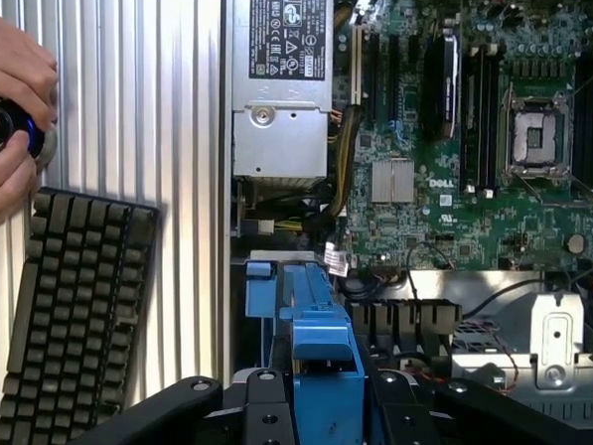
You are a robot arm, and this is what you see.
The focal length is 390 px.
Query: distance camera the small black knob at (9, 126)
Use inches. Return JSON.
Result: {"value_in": 14.7}
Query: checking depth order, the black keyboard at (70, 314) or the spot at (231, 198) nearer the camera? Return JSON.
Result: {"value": "spot at (231, 198)"}
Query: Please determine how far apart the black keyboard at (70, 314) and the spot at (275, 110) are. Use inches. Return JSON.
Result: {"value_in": 12.0}
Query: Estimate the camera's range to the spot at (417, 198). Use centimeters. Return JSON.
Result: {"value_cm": 41.9}
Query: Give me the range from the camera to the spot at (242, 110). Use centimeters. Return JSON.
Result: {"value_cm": 26.0}
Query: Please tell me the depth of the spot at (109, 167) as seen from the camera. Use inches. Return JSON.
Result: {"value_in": 16.7}
